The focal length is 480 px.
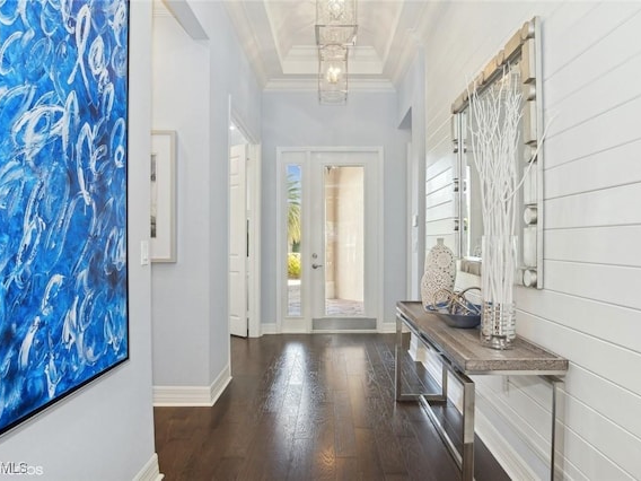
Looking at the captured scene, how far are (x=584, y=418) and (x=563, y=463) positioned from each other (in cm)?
27

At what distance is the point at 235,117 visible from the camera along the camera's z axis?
172 inches

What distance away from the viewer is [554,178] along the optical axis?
1940 mm

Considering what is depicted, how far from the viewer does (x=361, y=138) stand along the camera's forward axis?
19.5 feet

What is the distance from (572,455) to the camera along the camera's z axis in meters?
1.82

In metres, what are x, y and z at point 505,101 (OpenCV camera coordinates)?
(0.92, -0.70, 2.41)

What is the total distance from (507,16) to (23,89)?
225 centimetres

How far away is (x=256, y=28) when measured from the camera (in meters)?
4.38

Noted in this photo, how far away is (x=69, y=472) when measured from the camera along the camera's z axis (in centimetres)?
155

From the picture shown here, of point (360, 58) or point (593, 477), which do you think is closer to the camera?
point (593, 477)

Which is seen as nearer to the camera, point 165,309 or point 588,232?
point 588,232

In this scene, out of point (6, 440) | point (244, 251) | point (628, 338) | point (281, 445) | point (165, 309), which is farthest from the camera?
point (244, 251)

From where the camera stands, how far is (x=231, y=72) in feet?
13.4

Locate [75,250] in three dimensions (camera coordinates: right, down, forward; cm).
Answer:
(-80, 3, 154)

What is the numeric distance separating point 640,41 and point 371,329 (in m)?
4.86

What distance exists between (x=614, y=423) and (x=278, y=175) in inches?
188

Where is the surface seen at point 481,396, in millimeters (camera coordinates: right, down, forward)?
(954, 928, 2859)

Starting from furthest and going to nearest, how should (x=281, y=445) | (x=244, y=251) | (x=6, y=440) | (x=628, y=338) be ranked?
(x=244, y=251) > (x=281, y=445) > (x=628, y=338) > (x=6, y=440)

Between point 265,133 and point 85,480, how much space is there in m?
4.76

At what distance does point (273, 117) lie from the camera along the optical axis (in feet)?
19.4

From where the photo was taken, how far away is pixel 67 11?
1.48 meters

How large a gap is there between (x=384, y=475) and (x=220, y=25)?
3.27m

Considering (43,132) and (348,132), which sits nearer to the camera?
(43,132)
